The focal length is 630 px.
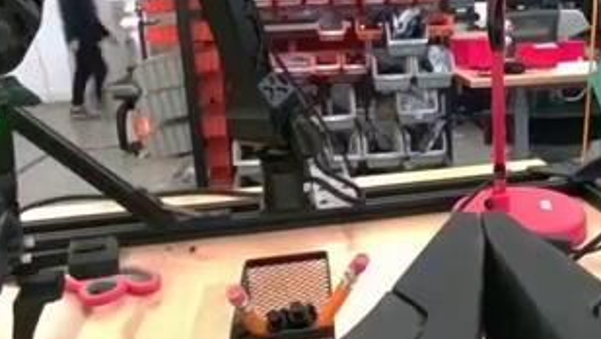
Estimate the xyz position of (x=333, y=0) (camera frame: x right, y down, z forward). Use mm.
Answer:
(122, -594, 2193)

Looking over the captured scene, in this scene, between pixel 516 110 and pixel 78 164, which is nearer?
pixel 78 164

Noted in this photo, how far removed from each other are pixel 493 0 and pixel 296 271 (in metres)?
0.248

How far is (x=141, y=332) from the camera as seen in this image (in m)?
0.553

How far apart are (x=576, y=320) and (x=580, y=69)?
2433 mm

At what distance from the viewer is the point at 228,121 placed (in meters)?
0.729

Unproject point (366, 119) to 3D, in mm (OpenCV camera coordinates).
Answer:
(260, -191, 2391)

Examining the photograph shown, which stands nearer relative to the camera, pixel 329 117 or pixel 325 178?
pixel 325 178

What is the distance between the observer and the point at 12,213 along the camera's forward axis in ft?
1.549

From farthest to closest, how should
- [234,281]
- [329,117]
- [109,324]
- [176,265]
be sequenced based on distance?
1. [329,117]
2. [176,265]
3. [234,281]
4. [109,324]

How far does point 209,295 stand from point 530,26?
2.715 metres

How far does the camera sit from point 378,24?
2.237 metres

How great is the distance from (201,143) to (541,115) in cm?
152.5

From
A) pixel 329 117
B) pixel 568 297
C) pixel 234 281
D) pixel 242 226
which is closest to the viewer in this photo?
pixel 568 297

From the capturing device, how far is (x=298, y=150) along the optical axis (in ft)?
2.422

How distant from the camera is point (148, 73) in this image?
2836 millimetres

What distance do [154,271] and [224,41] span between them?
0.793 feet

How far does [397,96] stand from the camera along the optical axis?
89.92 inches

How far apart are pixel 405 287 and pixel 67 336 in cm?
54.0

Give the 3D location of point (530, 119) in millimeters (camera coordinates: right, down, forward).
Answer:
(1065, -228, 2769)

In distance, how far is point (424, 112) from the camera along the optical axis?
2.271 meters

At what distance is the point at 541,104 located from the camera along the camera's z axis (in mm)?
2775

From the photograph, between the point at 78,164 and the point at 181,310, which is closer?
the point at 181,310
